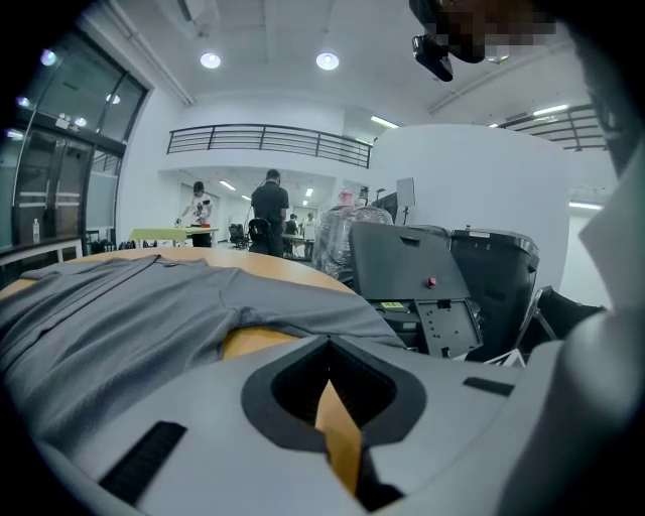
[request] What depth does the camera see pixel (290, 153) at? No need to be exact. Tell me briefly.
[reply] Approximately 11 ft.
[request] I need to know which is nearer the camera, pixel (405, 258) or pixel (290, 163). Answer in a sentence.
[reply] The nearer one is pixel (405, 258).
[request] does pixel (197, 281) exceed 0.5 ft in distance from the camera
[reply] yes
[request] Does pixel (332, 314) appear closer to the camera than pixel (269, 177) in this picture?
[reply] yes
